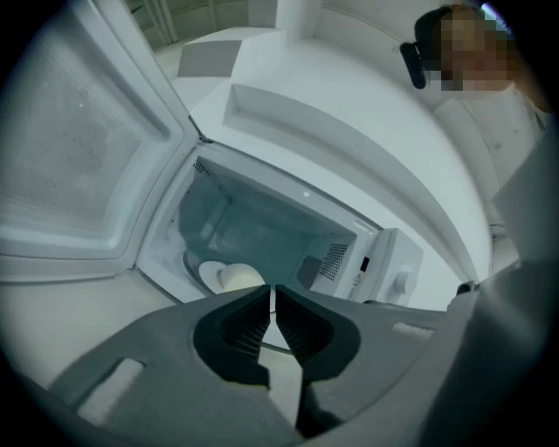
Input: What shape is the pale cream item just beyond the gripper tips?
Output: Rounded
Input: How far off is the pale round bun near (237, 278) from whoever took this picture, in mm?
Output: 193
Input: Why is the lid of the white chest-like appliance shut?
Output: It isn't shut; the lid is open.
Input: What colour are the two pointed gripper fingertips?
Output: Black
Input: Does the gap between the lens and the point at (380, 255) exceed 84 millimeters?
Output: Yes.
